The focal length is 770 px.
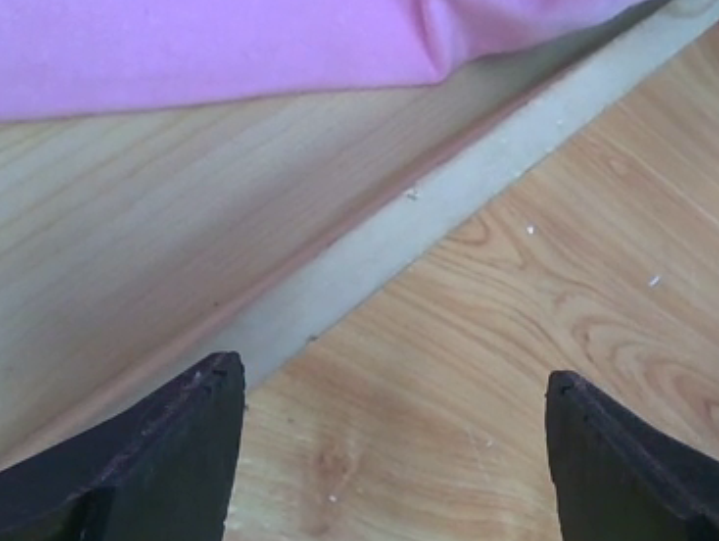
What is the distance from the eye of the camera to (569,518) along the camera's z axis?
12.5 cm

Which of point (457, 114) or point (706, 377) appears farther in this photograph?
point (706, 377)

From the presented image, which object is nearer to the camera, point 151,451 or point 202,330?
point 151,451

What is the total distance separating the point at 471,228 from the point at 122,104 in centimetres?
12.1

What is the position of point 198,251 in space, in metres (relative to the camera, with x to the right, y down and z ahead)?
(-0.044, -0.005, 0.214)

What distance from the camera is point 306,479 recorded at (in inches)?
8.81

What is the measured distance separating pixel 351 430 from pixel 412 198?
0.079 meters

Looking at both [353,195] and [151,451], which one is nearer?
[151,451]

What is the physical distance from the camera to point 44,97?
200 mm

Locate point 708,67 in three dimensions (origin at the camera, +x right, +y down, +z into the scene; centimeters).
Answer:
(15.8, -9.2, 33.9)

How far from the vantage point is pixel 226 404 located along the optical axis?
13.8 centimetres

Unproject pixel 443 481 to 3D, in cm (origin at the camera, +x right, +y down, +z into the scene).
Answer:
(2.7, 6.8, 24.4)

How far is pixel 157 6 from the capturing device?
0.217 meters

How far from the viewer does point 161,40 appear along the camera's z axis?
216 mm

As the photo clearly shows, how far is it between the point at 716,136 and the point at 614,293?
0.102 meters

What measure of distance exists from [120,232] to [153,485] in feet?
0.391

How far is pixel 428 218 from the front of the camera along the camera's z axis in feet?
0.635

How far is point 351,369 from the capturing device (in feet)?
0.774

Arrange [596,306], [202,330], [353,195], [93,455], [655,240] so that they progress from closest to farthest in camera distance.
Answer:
[93,455]
[202,330]
[353,195]
[596,306]
[655,240]

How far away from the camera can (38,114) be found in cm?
19.9

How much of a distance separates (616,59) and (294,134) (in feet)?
0.334

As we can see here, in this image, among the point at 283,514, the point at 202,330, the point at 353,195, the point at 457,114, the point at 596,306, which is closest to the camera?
the point at 202,330

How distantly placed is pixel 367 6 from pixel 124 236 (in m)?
0.108
